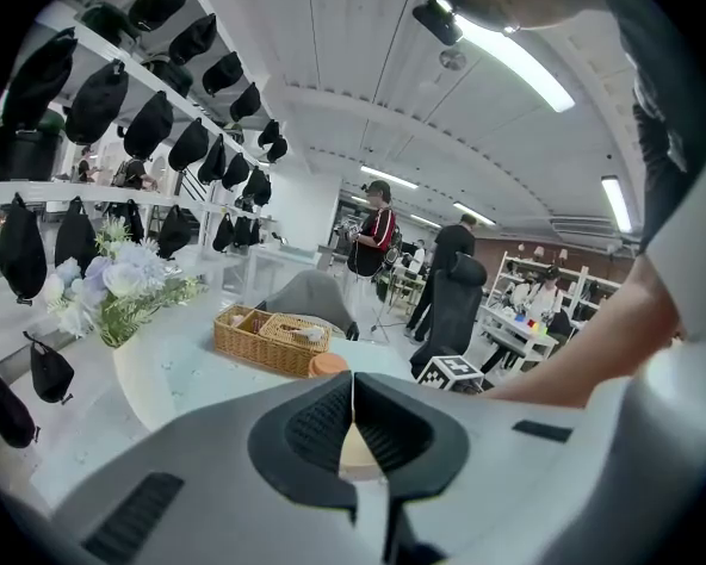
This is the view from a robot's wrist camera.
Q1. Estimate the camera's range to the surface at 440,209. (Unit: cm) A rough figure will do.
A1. Approximately 457cm.

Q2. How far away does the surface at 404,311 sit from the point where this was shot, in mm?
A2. Estimated at 3564mm.

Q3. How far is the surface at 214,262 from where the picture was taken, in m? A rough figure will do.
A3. It's about 1.14m away.

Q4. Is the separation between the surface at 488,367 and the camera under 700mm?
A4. no

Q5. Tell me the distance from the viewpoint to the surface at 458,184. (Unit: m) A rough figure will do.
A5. 3.28m, roughly.

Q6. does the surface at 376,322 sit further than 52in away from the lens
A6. yes

